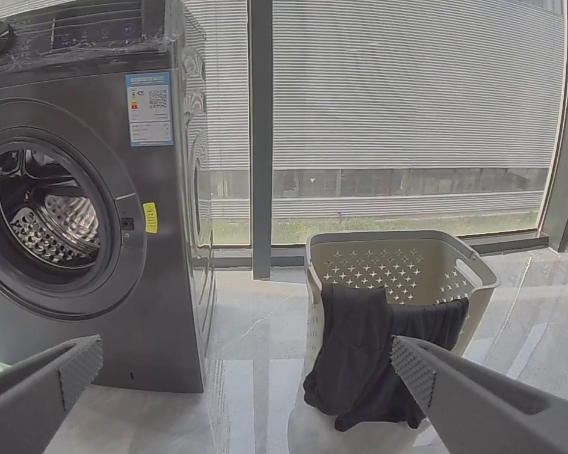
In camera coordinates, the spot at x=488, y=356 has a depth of 828 millimetres.
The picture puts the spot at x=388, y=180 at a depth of 1233 millimetres.
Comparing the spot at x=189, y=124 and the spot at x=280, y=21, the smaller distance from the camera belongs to the spot at x=189, y=124.
